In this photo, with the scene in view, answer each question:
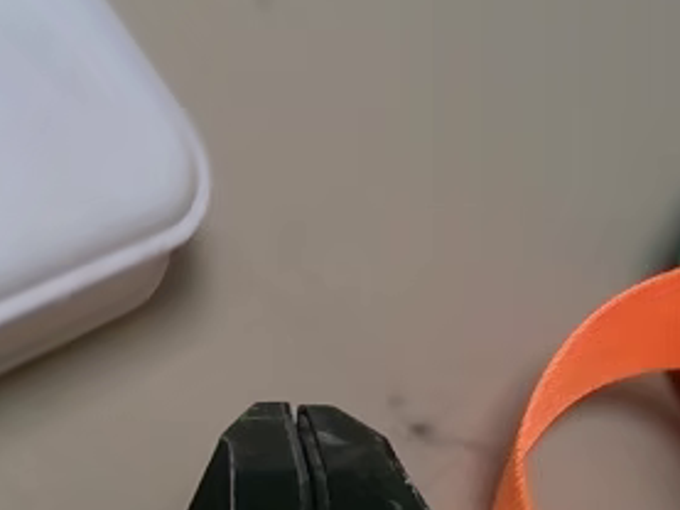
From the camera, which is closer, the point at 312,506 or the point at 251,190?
the point at 312,506

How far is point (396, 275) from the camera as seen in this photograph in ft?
0.630

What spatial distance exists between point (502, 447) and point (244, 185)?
0.228ft

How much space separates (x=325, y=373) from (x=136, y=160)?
50mm

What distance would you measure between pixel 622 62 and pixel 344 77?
0.087 m

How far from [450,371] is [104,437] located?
0.070 metres

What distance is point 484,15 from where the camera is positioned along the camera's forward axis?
0.248m

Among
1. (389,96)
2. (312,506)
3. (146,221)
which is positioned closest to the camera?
(312,506)

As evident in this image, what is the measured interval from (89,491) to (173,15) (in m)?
0.103

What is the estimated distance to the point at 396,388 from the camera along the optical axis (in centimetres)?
17.9

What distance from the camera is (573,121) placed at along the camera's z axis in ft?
0.796

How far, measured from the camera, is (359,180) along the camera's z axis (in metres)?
0.201

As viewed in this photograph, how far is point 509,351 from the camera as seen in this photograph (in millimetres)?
197

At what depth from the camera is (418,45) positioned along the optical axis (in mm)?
231

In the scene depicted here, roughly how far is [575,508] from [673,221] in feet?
0.273

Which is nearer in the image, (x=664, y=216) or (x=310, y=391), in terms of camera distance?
(x=310, y=391)

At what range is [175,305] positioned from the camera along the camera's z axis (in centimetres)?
16.6

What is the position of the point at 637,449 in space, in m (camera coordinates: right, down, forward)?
(0.061, 0.041, 0.207)

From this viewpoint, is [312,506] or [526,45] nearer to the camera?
[312,506]

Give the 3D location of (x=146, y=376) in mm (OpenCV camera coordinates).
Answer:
(-32, 20, 155)

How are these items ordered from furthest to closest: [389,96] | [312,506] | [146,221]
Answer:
[389,96] → [146,221] → [312,506]

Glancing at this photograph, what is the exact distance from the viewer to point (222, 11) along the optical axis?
0.679 feet

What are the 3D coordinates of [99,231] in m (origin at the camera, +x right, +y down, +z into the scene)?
(-0.036, -0.004, 0.146)
